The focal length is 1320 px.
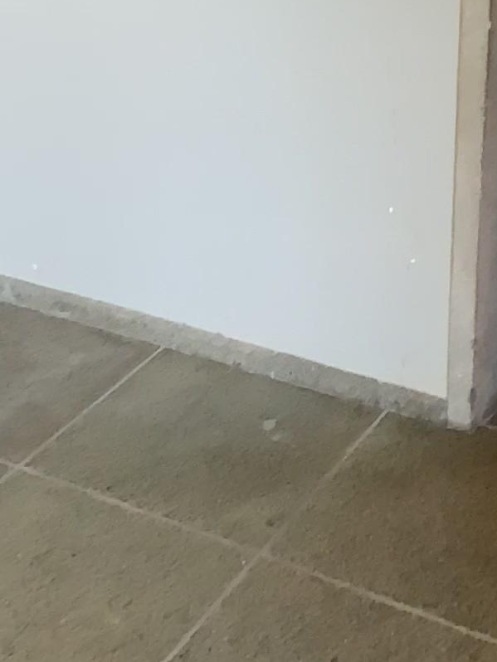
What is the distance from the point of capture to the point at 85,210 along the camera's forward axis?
3652 millimetres

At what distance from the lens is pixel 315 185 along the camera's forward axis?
318 centimetres

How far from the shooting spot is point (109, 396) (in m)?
3.45

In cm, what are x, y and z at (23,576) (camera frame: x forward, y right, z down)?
(287, -49, 53)

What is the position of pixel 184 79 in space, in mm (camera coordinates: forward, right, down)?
(3254, -156, -619)

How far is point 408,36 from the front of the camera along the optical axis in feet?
9.34

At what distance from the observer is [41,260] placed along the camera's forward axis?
3827 mm

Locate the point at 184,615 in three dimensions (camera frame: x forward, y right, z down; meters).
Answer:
(2.74, -0.13, 0.59)

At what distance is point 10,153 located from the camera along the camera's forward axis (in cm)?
371

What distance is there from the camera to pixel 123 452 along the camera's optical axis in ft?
10.6

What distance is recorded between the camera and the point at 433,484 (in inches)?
121

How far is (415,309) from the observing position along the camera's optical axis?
319 centimetres
